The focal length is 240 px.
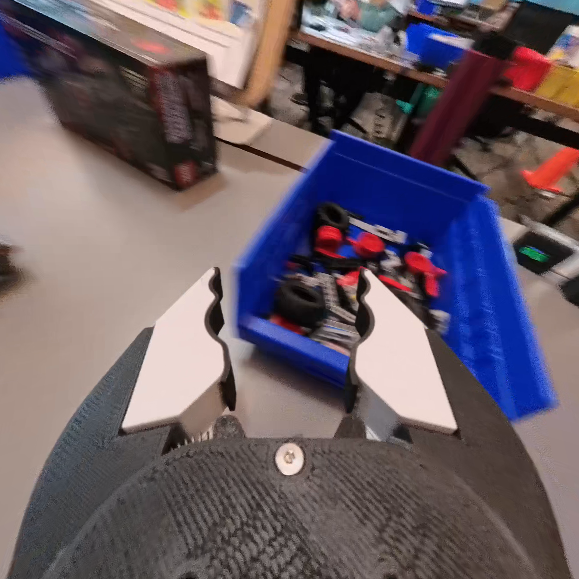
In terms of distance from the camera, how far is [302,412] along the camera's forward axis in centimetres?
21.4

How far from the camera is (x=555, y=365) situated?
323 mm

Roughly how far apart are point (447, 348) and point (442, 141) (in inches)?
17.04

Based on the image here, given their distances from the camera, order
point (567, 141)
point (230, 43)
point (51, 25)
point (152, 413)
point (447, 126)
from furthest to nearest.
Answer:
point (567, 141), point (447, 126), point (230, 43), point (51, 25), point (152, 413)

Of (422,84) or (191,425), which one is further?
(422,84)

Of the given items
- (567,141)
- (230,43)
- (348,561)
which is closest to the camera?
(348,561)

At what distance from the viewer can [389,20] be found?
1296 mm

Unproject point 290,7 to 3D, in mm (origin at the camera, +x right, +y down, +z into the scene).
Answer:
(1, -362, 311)

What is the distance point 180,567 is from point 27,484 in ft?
0.704

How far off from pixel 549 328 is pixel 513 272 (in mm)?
248

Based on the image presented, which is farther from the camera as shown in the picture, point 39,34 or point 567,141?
point 567,141

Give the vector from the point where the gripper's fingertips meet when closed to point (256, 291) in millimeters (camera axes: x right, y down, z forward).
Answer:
(-29, 16, 61)

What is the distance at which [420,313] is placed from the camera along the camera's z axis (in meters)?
0.262

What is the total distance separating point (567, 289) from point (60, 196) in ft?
2.552

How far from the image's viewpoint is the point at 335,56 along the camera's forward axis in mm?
1348

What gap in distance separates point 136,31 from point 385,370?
447 mm

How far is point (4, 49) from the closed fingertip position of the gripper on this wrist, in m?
0.702

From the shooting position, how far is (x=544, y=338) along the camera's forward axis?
0.348m

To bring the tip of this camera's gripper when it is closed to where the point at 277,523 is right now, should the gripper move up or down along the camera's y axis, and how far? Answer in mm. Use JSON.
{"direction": "down", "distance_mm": 54}

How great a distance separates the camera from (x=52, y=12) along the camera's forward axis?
271mm

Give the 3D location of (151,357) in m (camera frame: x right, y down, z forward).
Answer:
(-0.043, 0.021, 0.076)

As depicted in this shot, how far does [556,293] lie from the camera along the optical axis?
0.417m

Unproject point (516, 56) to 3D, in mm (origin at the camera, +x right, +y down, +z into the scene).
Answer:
(1000, -1026, 1069)

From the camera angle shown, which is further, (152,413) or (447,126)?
(447,126)

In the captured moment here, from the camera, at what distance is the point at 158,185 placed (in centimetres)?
35.6

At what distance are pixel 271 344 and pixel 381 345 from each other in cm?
12.9

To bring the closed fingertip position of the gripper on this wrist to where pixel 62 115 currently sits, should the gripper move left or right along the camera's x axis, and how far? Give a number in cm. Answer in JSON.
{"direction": "left", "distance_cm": 34.8}
